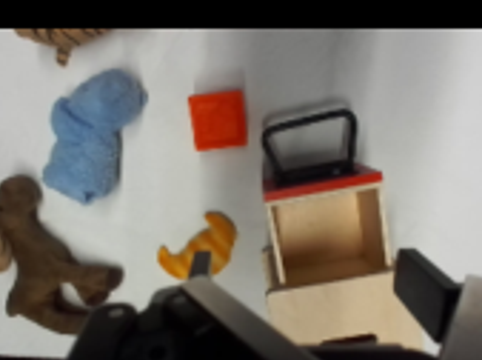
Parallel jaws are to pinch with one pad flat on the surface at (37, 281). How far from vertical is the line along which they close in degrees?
9
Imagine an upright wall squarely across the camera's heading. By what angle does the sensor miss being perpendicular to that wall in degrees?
14
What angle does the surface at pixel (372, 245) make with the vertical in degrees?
1
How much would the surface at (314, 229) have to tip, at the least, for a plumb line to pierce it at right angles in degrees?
3
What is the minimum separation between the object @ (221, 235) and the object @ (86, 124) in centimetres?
10
